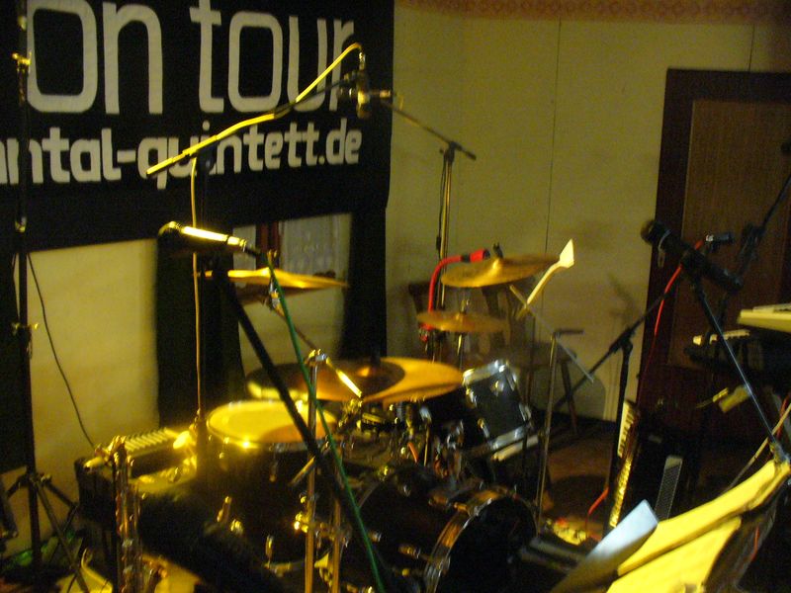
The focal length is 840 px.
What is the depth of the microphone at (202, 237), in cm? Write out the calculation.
Opposite edges: (157, 232), (245, 253)
True size across the line of sight ≈ 17.4 cm
Size in the image = √((245 − 157)² + (253 − 232)²) = 90 px
Depth = focal length × true size / size in the image = 840 × 17.4 / 90 = 162.4 cm
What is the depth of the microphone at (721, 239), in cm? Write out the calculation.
Opposite edges: (704, 241), (734, 238)
True size across the line of sight ≈ 10.7 cm
Size in the image = √((734 − 704)² + (241 − 238)²) = 30 px
Depth = focal length × true size / size in the image = 840 × 10.7 / 30 = 299.6 cm
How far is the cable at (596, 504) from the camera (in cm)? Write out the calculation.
Opposite edges: (609, 489), (587, 518)
True size across the line of sight ≈ 14.2 cm
Size in the image = √((609 − 587)² + (518 − 489)²) = 36 px
Depth = focal length × true size / size in the image = 840 × 14.2 / 36 = 331.3 cm
